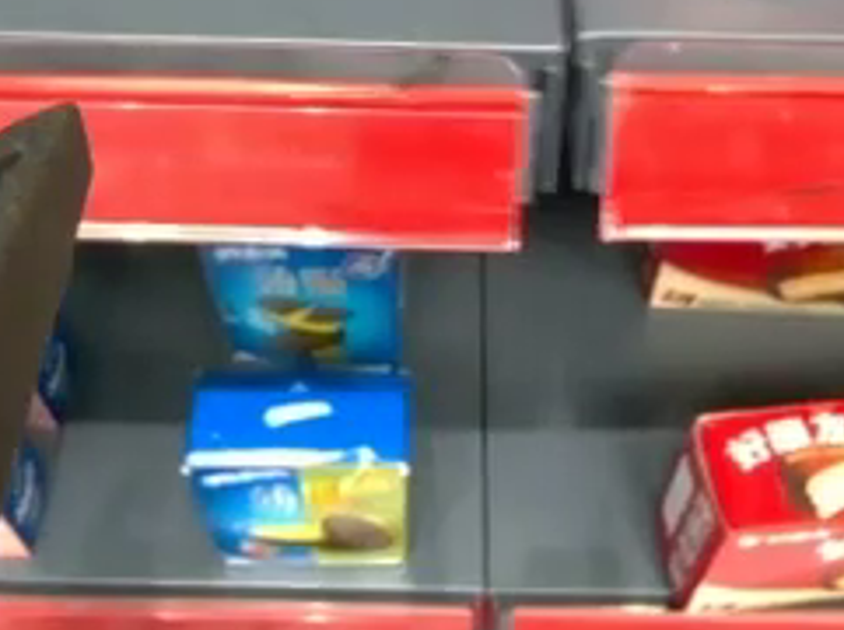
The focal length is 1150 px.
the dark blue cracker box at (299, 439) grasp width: 9.7 cm.
